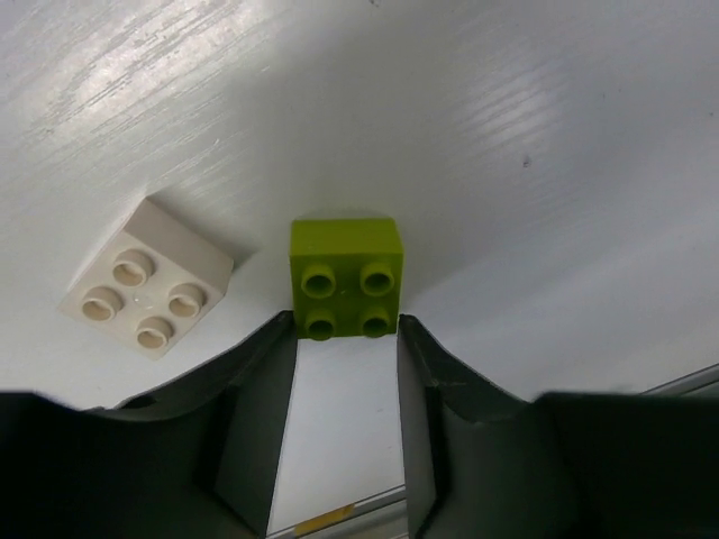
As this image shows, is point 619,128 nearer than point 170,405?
No

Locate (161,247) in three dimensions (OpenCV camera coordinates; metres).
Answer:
(-0.054, -0.007, 0.120)

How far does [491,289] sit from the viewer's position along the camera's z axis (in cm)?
15.8

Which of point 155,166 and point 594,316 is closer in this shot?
point 155,166

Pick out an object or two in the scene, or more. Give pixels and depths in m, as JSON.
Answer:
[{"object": "lime green lego", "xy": [345, 264], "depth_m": 0.125}, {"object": "cream lego", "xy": [146, 286], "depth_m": 0.122}]

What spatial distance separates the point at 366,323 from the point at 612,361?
0.118m

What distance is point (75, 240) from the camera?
132mm

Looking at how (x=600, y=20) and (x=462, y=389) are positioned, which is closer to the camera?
(x=462, y=389)

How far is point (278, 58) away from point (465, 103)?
0.167ft

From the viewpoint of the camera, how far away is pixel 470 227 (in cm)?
14.3

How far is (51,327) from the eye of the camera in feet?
0.492

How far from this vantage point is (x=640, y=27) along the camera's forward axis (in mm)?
112

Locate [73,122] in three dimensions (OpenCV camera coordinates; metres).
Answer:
(-0.074, -0.039, 0.113)

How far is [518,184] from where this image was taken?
5.33 inches

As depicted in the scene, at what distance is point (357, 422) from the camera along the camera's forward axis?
7.69 inches

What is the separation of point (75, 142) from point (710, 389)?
274 mm

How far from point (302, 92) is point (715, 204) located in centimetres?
14.0

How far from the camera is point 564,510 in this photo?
0.030m
